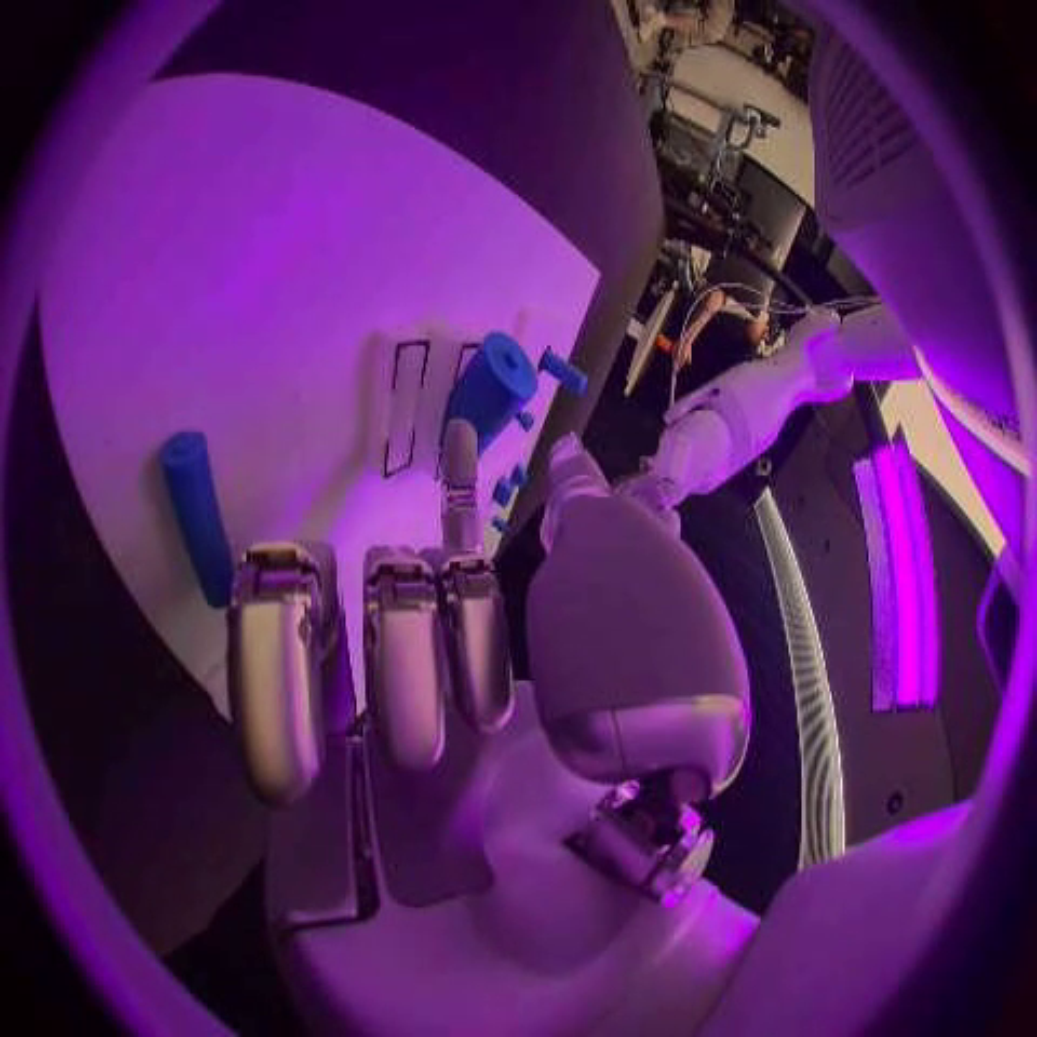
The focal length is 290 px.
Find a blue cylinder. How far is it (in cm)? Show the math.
Location: (497, 379)
Edge pixels: (466, 368), (515, 413)
Size in pixels = √((515 - 466)² + (413 - 368)²) = 67 px
True size ≈ 2.9 cm
Depth = focal length × true size / size in pixels = 290 × 2.9 / 67 = 12.6 cm
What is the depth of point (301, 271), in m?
0.062
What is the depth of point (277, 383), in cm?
7.4
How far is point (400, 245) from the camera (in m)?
0.086
